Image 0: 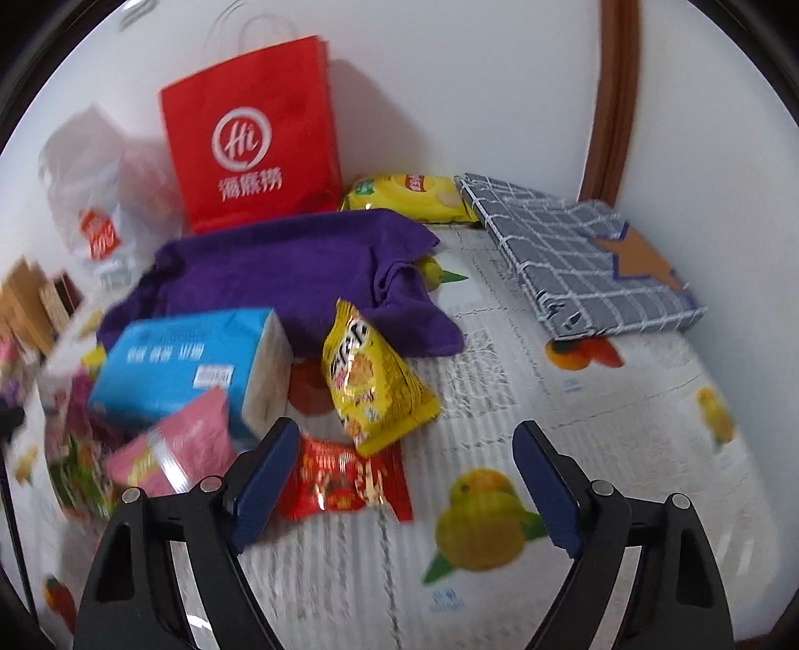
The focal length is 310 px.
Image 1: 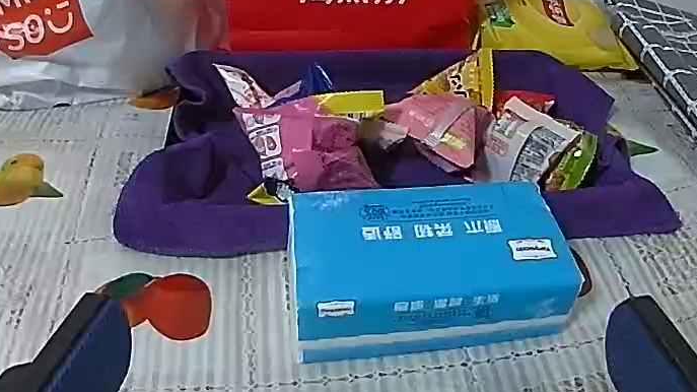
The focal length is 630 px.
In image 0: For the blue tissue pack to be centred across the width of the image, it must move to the right.
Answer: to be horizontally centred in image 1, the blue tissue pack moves left.
